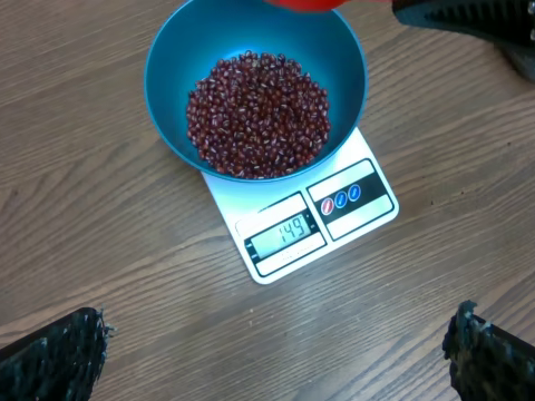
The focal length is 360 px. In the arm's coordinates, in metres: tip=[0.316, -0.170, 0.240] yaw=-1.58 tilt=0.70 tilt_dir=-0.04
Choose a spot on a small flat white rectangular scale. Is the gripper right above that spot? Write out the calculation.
Small flat white rectangular scale: at (302, 227)
Going straight down, the gripper lands at: (272, 302)
Gap right in the image ≈ 0.026 m
Gap up in the image ≈ 0.068 m
Image right, in the arm's axes = (cos(yaw), sin(yaw)) = (cos(-1.58), sin(-1.58)) = (-0.009, -1.000)
Image up, in the arm's axes = (-sin(yaw), cos(yaw)) = (1.000, -0.009)
Move = gap right * image right + gap up * image up = 0.026 * (-0.009, -1.000) + 0.068 * (1.000, -0.009) = (0.068, -0.027) m
Target = tip + move = (0.316, -0.170) + (0.068, -0.027) = (0.384, -0.197) m
Distance to move = sqrt(0.068^2 + (-0.027)^2) = 0.073 m
Lined up (within 0.02 m)? 0.073 >= 0.02, so no
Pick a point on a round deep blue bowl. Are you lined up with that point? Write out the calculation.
Round deep blue bowl: at (163, 67)
Going straight down, the gripper lands at: (272, 302)
Gap right in the image ≈ -0.092 m
Gap up in the image ≈ 0.183 m
Image right, in the arm's axes = (cos(yaw), sin(yaw)) = (cos(-1.58), sin(-1.58)) = (-0.009, -1.000)
Image up, in the arm's axes = (-sin(yaw), cos(yaw)) = (1.000, -0.009)
Move = gap right * image right + gap up * image up = -0.092 * (-0.009, -1.000) + 0.183 * (1.000, -0.009) = (0.184, 0.090) m
Target = tip + move = (0.316, -0.170) + (0.184, 0.090) = (0.500, -0.080) m
Distance to move = sqrt(0.184^2 + 0.090^2) = 0.205 m
Lined up (within 0.02 m)? 0.205 >= 0.02, so no
